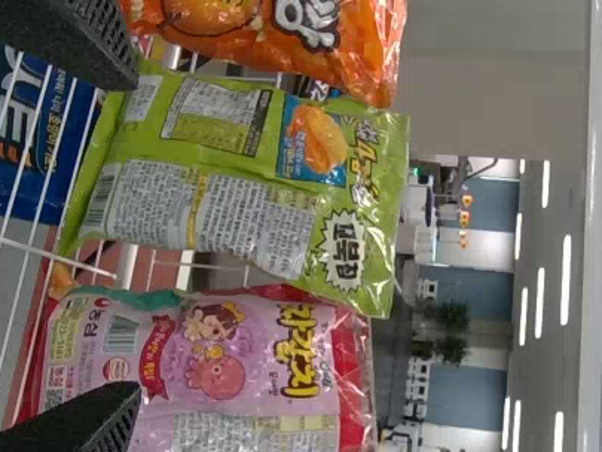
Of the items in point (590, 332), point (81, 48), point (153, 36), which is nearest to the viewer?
point (81, 48)

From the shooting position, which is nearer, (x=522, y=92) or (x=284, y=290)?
(x=284, y=290)

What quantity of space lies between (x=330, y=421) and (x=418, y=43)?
1.504 metres

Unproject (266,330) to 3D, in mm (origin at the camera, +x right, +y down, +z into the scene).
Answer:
(-21, 67, 375)

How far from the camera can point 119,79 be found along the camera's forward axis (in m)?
0.157

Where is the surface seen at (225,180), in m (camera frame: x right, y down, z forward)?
(-0.048, -0.029, 0.390)

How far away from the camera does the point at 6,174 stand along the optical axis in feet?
1.402

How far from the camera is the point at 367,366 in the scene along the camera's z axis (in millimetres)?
393

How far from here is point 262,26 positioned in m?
0.430

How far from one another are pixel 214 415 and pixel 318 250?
11.8 cm

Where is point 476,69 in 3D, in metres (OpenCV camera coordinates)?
(0.526, -0.472, 1.714)

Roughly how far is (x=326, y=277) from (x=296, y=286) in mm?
20

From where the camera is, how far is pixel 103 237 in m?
0.391

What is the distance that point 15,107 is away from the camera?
1.402ft

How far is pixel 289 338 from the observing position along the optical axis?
0.376 meters

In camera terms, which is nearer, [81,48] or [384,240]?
[81,48]

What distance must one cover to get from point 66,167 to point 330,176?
0.199 metres

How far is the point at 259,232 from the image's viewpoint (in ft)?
1.240

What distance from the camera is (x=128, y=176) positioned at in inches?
15.51

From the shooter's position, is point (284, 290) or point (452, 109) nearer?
point (284, 290)

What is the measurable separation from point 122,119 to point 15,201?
9.6cm

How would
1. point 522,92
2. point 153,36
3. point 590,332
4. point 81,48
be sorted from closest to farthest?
point 81,48
point 590,332
point 153,36
point 522,92

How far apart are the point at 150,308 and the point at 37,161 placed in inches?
5.68
